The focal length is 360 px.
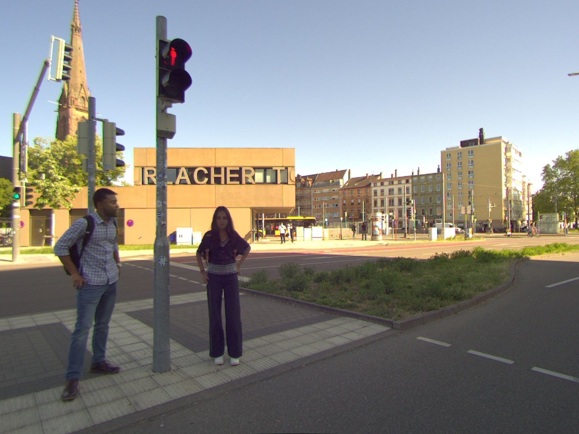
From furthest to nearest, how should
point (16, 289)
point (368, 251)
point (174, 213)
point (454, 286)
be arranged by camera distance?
point (174, 213) → point (368, 251) → point (16, 289) → point (454, 286)

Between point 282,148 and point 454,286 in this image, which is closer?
point 454,286

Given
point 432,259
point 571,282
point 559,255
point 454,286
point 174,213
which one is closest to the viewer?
point 454,286

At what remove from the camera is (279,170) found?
29.3 meters

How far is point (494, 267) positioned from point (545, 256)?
257 inches

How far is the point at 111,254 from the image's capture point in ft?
12.3

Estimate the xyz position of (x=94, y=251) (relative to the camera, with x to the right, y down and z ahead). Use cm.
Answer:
(-185, 31, 341)

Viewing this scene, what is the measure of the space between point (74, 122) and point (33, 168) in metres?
80.6

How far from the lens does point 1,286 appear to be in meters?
8.23

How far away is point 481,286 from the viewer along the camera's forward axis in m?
7.60

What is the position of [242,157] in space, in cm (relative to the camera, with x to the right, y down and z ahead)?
(-380, -459, 2889)

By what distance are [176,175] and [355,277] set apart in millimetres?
22920

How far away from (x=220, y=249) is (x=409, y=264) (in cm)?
821

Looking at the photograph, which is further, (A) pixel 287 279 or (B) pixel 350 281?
(B) pixel 350 281

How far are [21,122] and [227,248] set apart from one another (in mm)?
14473

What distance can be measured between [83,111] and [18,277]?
5912 mm

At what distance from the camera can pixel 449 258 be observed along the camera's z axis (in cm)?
1412

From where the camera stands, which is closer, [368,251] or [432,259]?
[432,259]

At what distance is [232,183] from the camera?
2880 cm

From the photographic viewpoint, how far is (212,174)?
28898mm

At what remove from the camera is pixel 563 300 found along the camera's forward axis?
22.5ft

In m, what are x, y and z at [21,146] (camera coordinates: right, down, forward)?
(-11.52, -2.92, 15.56)

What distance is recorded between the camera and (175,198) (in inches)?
1125
